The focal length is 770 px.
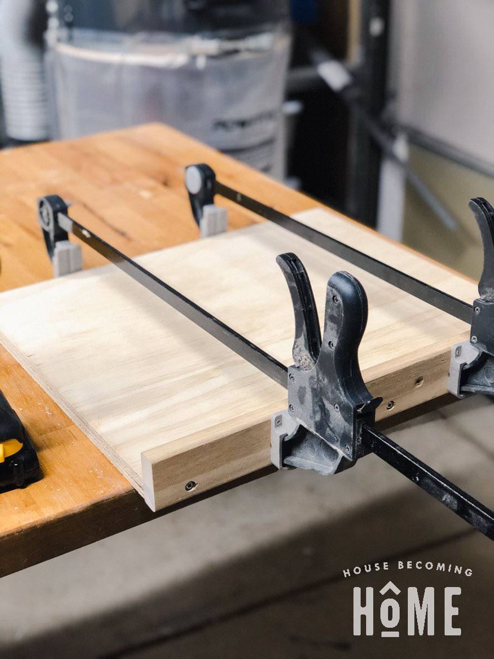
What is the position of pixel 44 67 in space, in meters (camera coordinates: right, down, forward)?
(-0.52, -0.68, 1.99)

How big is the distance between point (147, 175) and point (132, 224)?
8.0 inches

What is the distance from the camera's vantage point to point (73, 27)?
5.86 feet

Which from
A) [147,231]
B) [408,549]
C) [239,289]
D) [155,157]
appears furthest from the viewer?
[408,549]

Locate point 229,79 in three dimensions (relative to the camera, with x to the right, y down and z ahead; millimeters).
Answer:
(-41, -593, 1824)

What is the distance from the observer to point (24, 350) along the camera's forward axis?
2.54 feet

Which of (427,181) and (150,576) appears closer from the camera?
(150,576)

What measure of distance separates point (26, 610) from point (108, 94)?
1148 mm

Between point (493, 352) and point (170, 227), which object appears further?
point (170, 227)

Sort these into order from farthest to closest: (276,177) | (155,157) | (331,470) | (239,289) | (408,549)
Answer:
(276,177) > (408,549) > (155,157) > (239,289) > (331,470)

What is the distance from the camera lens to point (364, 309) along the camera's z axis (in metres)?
0.54

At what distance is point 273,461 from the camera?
64 cm

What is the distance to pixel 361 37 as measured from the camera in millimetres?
2352

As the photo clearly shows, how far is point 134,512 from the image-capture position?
2.09 feet

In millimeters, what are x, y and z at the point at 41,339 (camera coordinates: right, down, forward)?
(-212, 10, 792)

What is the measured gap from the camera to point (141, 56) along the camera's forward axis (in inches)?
69.5

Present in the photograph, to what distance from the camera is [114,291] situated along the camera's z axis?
881 mm

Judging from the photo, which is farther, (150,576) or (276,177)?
(276,177)

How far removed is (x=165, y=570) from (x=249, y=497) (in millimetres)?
274

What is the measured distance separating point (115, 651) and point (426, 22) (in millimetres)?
1834

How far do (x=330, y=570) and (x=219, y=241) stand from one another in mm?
848

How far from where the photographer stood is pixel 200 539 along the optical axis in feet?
5.39

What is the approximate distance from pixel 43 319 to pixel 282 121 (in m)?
1.39
